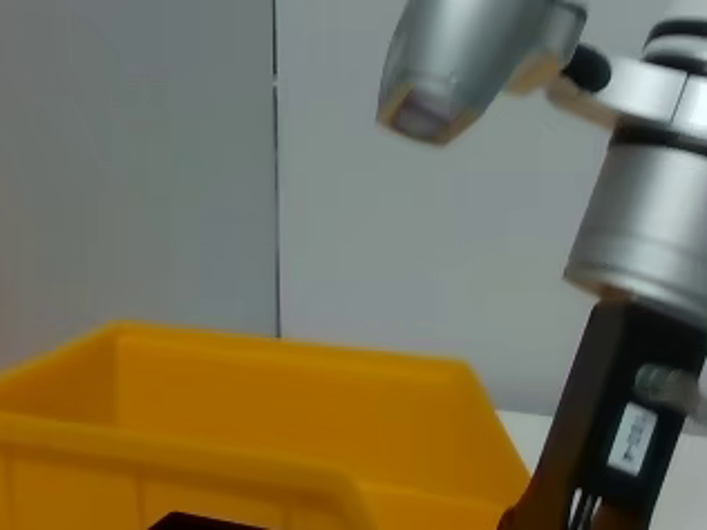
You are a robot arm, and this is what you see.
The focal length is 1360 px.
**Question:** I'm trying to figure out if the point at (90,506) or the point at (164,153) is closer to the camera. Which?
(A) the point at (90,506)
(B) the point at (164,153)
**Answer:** A

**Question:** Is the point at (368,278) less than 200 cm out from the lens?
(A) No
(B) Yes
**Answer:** B

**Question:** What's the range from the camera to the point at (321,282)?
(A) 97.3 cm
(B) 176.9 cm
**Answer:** A

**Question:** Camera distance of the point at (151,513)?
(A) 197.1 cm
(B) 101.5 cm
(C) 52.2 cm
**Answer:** C

